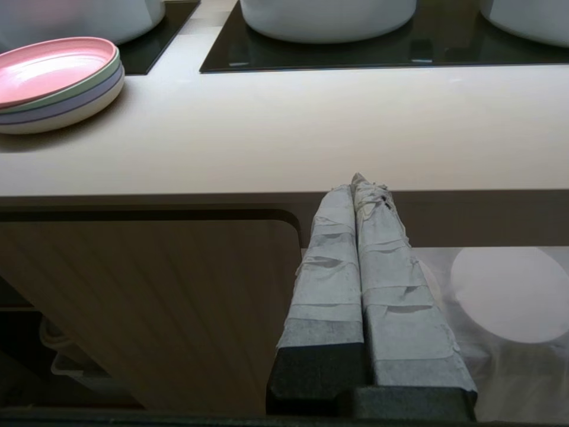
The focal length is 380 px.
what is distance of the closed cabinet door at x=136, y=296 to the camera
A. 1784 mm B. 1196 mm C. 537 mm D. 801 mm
C. 537 mm
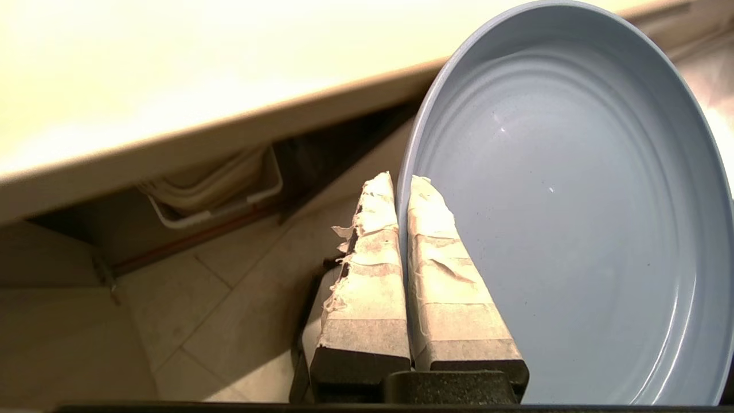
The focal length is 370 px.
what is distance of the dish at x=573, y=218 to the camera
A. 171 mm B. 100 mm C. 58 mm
A. 171 mm
